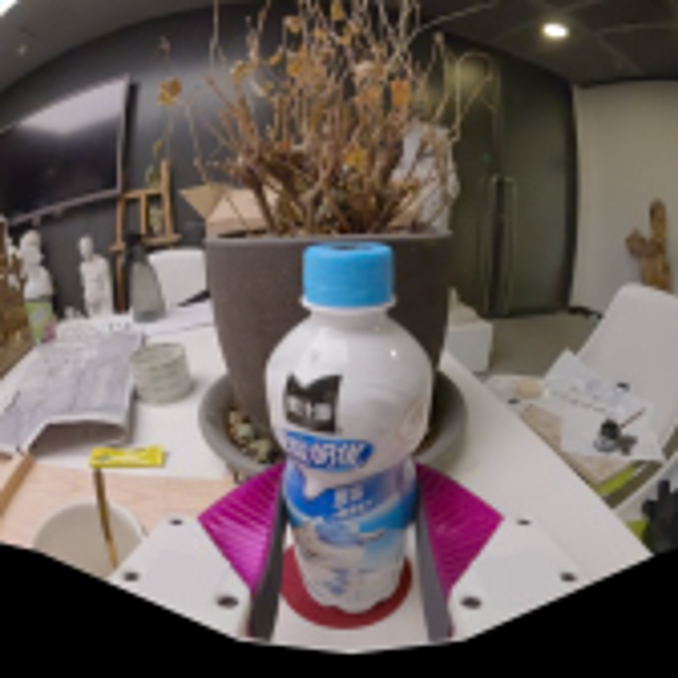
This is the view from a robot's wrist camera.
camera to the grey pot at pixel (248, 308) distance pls 0.245 m.
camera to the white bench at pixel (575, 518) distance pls 0.215 m.
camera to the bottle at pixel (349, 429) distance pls 0.096 m.
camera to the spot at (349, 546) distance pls 0.118 m.
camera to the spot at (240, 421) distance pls 0.350 m.
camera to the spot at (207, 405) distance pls 0.337 m.
